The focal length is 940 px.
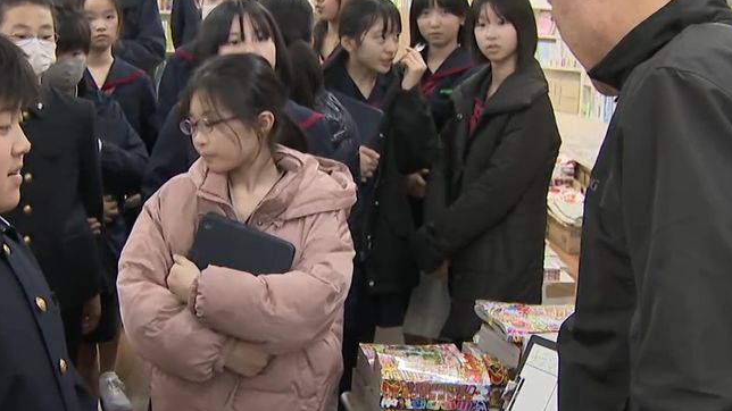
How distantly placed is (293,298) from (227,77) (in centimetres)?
49

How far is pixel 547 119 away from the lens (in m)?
2.74

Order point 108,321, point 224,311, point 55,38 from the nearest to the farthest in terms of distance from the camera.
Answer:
1. point 224,311
2. point 55,38
3. point 108,321

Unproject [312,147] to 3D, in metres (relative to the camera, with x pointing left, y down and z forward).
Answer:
(0.14, -0.15, 2.44)

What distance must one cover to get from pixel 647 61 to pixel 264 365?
1086 mm

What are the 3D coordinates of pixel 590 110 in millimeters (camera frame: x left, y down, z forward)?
(-1931, -822, 8166)

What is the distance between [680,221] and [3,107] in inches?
36.6

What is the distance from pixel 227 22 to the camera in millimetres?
2625

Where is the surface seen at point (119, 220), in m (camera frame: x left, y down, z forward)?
(0.82, 0.05, 3.14)

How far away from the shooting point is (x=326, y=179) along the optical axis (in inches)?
80.8

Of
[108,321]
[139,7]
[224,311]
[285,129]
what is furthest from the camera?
[139,7]

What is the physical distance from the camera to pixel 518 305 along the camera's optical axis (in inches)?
96.0

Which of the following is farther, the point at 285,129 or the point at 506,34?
the point at 506,34

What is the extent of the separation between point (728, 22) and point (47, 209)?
1745mm

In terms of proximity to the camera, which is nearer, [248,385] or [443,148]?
[248,385]

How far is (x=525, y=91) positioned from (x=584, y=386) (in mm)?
1559

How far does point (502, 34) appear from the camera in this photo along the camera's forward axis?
2788mm

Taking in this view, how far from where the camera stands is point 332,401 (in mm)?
3364

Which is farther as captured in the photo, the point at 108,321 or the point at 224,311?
the point at 108,321

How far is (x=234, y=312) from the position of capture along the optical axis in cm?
183

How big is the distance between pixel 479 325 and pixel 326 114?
76 cm

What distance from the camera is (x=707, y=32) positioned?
1147mm

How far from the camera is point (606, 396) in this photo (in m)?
1.26
